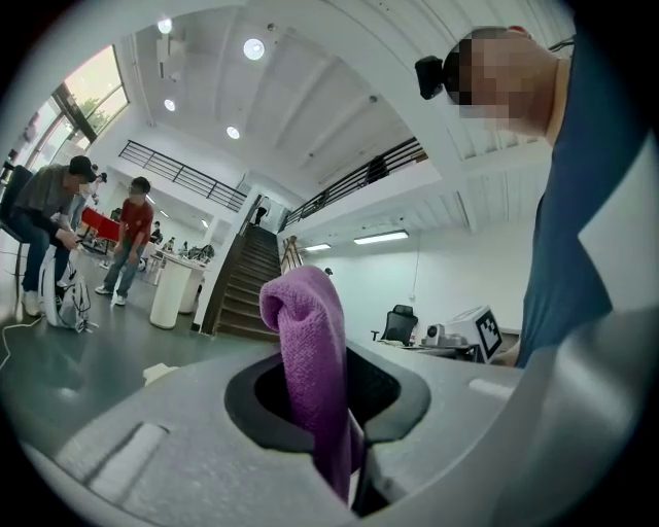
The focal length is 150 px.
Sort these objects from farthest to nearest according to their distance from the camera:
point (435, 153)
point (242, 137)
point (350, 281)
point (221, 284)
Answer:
point (242, 137), point (350, 281), point (221, 284), point (435, 153)

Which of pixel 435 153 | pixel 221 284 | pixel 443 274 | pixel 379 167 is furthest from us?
pixel 379 167

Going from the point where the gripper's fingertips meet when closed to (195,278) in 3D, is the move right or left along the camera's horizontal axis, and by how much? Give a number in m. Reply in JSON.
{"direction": "left", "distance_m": 1.867}

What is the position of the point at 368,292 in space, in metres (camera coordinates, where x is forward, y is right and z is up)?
(3.142, 0.856, -0.663)

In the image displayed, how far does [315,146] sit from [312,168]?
1.130m

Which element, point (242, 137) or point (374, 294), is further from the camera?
point (242, 137)

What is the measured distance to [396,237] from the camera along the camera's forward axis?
253.2 centimetres

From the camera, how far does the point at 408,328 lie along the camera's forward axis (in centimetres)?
211.2

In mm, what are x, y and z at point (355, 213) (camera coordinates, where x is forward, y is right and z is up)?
(2642, 505, 840)

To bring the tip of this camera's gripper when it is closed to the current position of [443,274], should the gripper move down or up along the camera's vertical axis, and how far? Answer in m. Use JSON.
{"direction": "down", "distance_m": 0.157}

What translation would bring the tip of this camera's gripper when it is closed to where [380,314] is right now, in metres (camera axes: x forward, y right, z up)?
(2.618, 0.988, -0.944)

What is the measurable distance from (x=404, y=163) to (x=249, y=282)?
3.542 m

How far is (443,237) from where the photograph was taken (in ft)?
7.621

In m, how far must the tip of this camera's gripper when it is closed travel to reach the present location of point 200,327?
2.143

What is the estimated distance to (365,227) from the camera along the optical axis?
3.265 meters

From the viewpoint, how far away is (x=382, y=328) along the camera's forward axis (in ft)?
8.407

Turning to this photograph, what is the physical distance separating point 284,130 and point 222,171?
9.396ft

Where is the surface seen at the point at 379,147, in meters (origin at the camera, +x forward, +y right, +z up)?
(4.295, 1.720, 3.734)

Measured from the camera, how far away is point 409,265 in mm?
2670

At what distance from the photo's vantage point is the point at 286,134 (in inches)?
182.93

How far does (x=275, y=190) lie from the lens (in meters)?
6.183

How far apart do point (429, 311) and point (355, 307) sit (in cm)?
151.9

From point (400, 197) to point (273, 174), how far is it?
575.9 cm

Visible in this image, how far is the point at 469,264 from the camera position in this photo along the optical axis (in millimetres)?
1865

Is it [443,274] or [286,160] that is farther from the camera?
[286,160]

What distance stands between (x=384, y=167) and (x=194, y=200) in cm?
611.6

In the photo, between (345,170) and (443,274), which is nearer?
(443,274)
